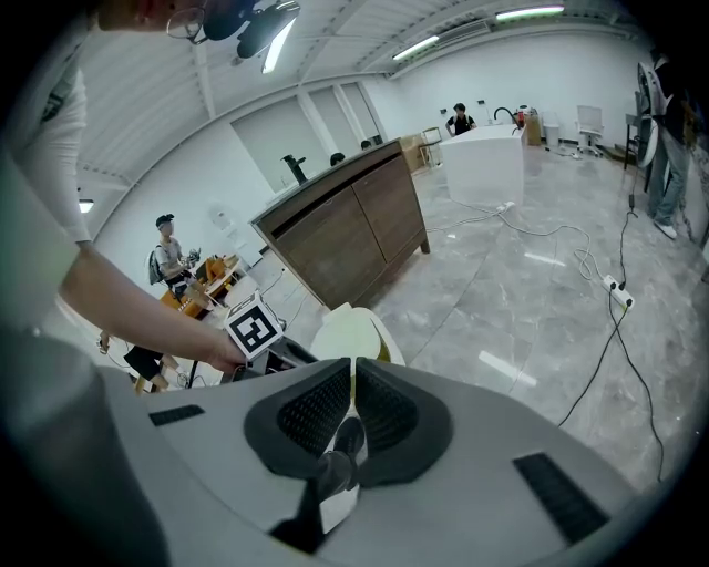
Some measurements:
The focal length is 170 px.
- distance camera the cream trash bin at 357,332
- ~446mm.
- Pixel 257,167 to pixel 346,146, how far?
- ~2118mm.
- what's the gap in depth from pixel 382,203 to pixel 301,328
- ~411mm.
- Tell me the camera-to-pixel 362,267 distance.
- ~794mm.
